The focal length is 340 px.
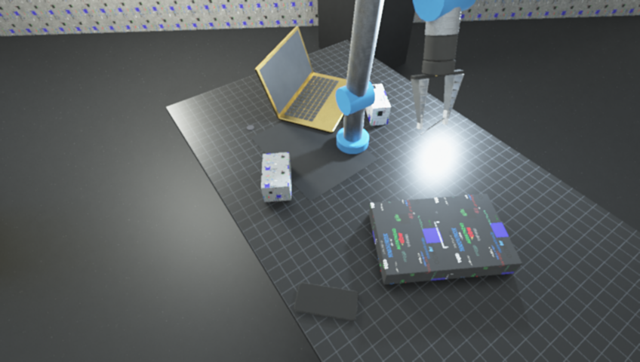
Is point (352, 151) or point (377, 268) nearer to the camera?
point (377, 268)

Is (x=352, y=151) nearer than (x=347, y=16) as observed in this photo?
Yes

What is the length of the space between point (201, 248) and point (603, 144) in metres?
2.590

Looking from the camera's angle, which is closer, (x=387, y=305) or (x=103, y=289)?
(x=387, y=305)

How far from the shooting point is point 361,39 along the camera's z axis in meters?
0.787

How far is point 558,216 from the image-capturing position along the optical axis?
0.911m

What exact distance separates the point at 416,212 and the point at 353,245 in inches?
7.29

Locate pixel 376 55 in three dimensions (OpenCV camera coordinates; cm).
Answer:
(43.7, -97.6, 260.4)

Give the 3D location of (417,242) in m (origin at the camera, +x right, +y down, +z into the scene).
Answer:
(0.236, 0.149, 0.811)

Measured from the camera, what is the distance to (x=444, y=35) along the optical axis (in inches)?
24.59

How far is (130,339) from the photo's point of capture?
149.1 cm

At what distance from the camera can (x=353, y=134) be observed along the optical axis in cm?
103.9

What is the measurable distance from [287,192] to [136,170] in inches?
64.31

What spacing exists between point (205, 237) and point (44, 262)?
2.707 feet

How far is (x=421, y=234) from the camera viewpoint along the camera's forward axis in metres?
0.825

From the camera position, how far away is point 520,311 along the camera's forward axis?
2.465 feet

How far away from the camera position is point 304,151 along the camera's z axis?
1090 millimetres
